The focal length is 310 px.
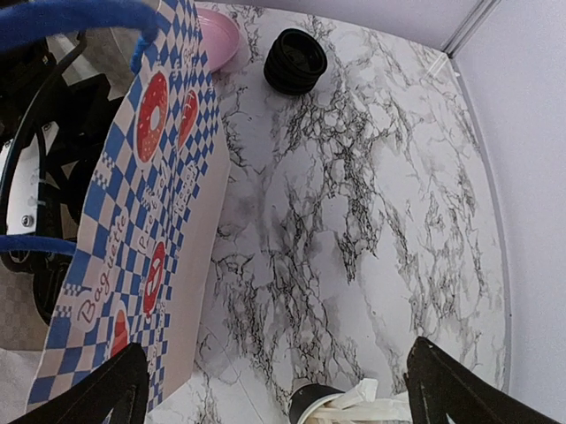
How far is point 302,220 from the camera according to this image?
41.0 centimetres

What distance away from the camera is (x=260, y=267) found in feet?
1.248

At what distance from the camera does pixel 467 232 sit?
1.487 ft

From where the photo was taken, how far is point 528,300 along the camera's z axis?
0.400m

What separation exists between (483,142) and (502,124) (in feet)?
0.201

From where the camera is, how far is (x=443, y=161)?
1.616 feet

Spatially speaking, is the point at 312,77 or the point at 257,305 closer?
the point at 257,305

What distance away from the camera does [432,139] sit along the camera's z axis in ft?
1.658

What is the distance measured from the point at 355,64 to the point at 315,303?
44.4 centimetres

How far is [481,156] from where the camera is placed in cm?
52.0

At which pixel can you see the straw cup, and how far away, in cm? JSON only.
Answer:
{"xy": [309, 405], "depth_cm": 25.3}

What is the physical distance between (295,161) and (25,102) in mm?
353

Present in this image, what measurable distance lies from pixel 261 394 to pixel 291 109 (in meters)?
0.412

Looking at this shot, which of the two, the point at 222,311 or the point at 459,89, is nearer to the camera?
the point at 222,311

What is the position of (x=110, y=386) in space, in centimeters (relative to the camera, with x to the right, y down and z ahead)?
(-4.7, 5.0, 6.8)

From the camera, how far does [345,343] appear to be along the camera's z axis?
1.199 ft

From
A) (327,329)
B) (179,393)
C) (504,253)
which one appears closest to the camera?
(179,393)

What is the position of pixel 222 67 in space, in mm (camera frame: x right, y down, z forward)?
(-91, -242, 475)
